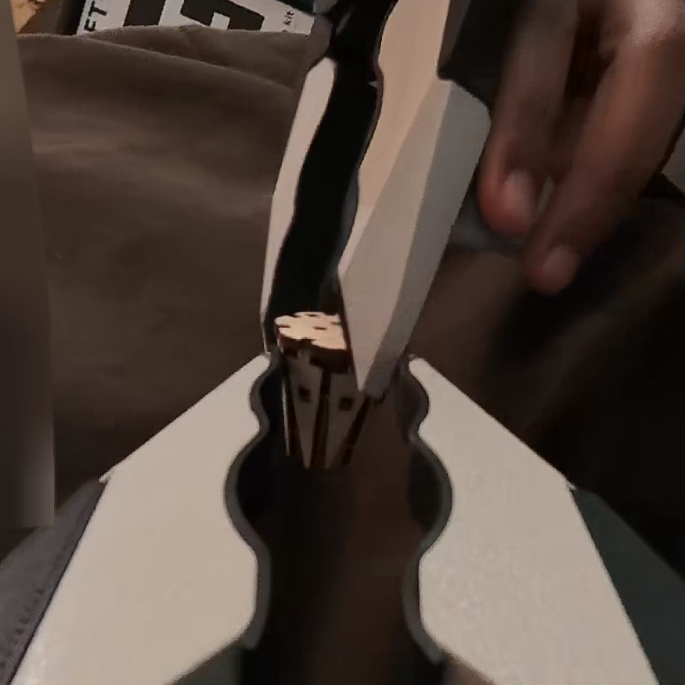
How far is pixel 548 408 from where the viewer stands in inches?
8.52

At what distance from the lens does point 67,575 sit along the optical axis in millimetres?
75

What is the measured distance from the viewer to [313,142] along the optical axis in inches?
7.36

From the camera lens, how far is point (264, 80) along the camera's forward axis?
341mm

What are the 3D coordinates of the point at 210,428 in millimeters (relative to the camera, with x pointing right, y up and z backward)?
(-22, -15, -104)

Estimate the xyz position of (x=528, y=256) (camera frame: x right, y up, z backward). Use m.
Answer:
(0.048, 0.020, -0.167)

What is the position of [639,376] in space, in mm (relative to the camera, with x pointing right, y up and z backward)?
(98, -13, -209)

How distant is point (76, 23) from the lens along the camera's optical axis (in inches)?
31.18

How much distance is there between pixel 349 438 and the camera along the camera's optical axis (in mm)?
155

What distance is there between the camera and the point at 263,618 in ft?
0.230

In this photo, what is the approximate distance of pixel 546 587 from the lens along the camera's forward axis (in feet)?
0.244

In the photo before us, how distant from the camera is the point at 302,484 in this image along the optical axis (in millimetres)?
228
